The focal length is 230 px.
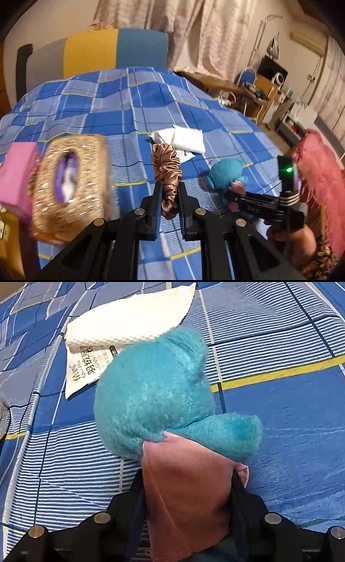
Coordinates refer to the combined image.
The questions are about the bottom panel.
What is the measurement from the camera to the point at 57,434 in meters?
0.20

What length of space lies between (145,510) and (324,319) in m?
0.20

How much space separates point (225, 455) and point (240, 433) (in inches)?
0.45

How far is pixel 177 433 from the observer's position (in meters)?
0.10

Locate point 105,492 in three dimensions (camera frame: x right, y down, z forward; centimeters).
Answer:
(-4.8, 5.0, 15.1)

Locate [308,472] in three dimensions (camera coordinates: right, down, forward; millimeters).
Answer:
(77, 30, 110)

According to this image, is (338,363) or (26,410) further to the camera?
(26,410)

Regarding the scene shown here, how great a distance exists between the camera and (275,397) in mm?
142

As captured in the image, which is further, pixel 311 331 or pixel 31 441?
pixel 31 441

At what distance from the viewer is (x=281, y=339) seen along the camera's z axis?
0.528ft

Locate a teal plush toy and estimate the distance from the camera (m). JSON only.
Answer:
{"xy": [159, 393], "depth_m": 0.097}

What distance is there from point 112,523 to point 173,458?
3.9 centimetres

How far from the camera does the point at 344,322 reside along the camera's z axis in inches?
5.69

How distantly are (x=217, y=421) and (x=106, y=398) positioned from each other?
2.14 inches

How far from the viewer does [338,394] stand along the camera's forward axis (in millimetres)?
123

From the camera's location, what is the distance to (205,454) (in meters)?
0.10

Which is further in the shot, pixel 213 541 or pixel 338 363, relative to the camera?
pixel 338 363

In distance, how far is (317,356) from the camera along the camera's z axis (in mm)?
142
